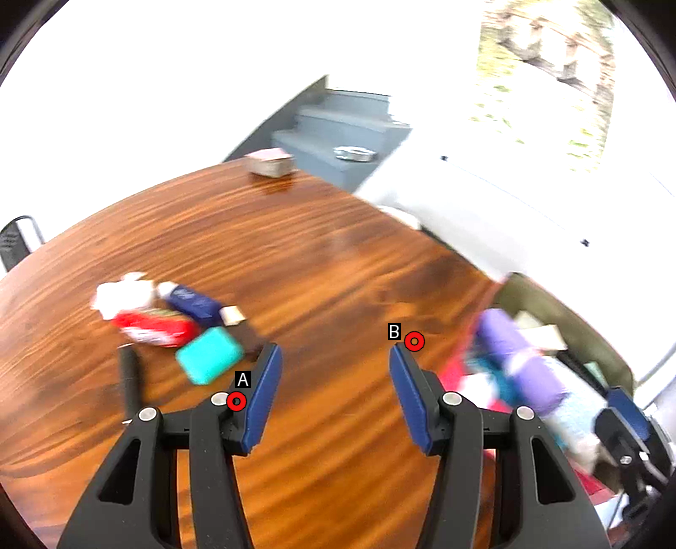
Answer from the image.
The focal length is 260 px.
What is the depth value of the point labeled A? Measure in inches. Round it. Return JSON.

{"answer_in": 3}

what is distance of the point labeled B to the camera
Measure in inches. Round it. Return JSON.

{"answer_in": 10}

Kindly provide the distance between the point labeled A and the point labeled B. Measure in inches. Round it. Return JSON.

{"answer_in": 8}

